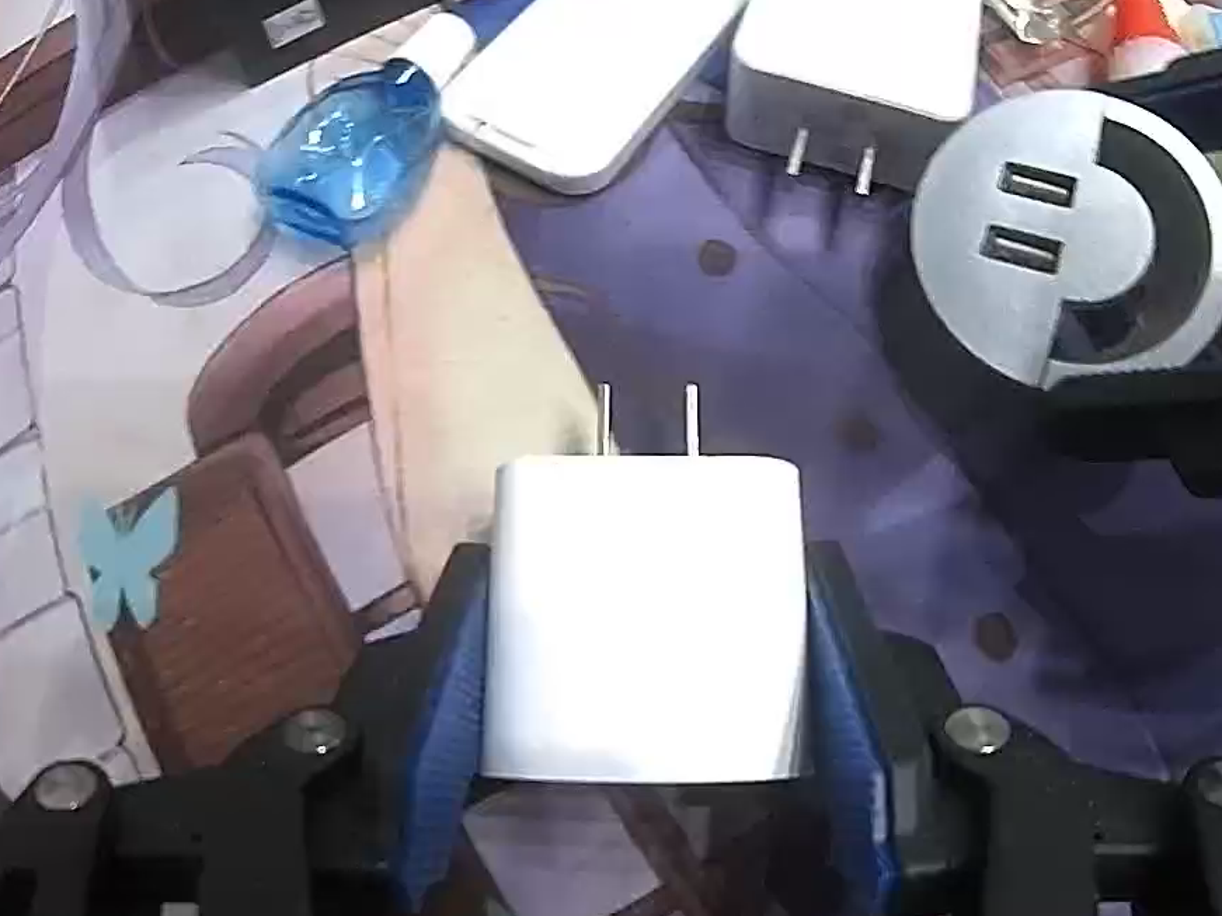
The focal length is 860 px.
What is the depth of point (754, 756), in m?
0.092
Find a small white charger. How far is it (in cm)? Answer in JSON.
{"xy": [860, 27], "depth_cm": 15.0}
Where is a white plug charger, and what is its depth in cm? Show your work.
Location: (650, 589)
Edges: (491, 579), (806, 589)
Span in the image = √((806 - 491)² + (589 - 579)²) = 315 px
Physical span ≈ 3.9 cm
Distance from the camera = focal length · physical span / span in the image = 860 · 3.9 / 315 = 10.6 cm
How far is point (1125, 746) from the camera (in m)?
0.114
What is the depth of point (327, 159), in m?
0.144
